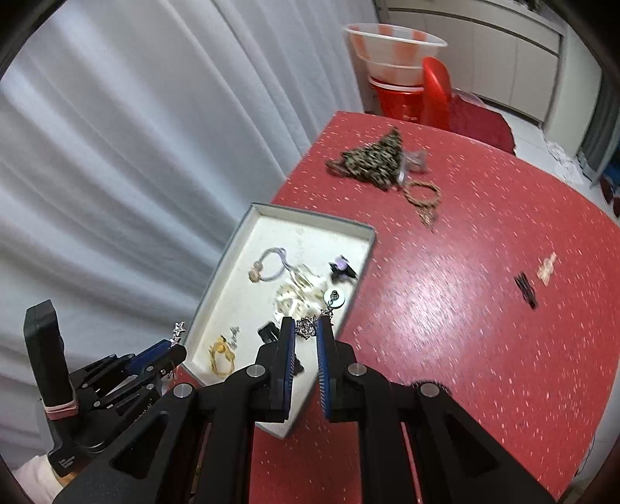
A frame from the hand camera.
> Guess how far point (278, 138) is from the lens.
23.4 in
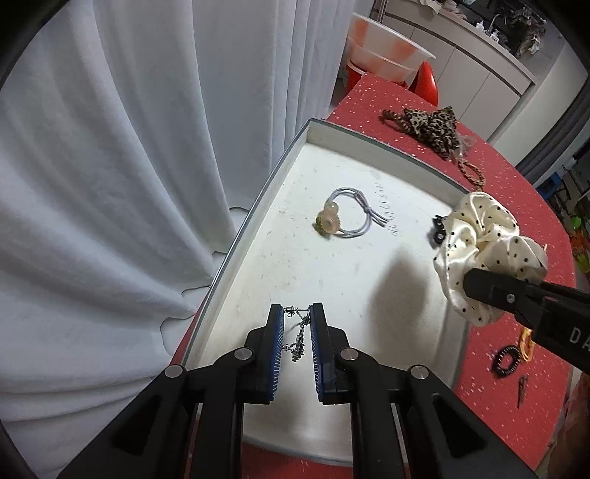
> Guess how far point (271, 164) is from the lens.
23.4 in
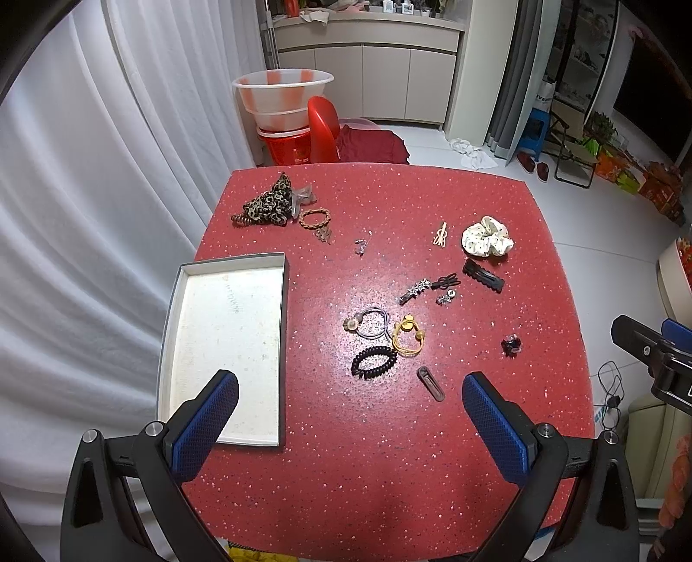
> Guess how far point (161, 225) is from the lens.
20.9 in
